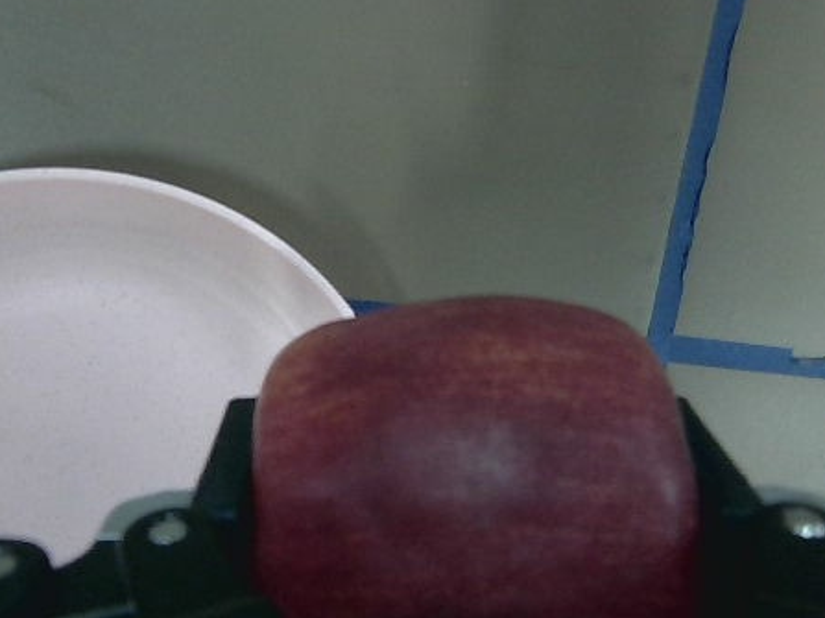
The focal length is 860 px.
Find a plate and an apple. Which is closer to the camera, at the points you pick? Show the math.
Plate: pixel (24, 345), depth ≈ 25.3 cm
Apple: pixel (477, 484), depth ≈ 11.5 cm
Compare the depths: 11.5 < 25.3
Closer to the camera: apple
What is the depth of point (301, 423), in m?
0.124
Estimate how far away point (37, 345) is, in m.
0.254
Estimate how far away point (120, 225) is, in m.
0.245
